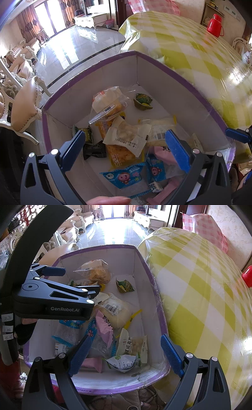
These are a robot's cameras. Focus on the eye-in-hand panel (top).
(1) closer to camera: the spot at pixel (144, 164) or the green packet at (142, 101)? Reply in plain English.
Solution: The spot at pixel (144, 164) is in front.
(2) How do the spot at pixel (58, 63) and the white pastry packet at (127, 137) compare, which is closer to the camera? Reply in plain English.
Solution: I'd say the white pastry packet at (127, 137).
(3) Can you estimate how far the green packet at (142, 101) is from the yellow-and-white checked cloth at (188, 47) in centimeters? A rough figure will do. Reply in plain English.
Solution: 21 cm
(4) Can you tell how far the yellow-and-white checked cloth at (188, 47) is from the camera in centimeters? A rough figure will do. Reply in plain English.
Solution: Maybe 19 cm.
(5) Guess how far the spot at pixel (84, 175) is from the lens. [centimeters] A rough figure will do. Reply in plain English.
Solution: Somewhere near 15 cm.
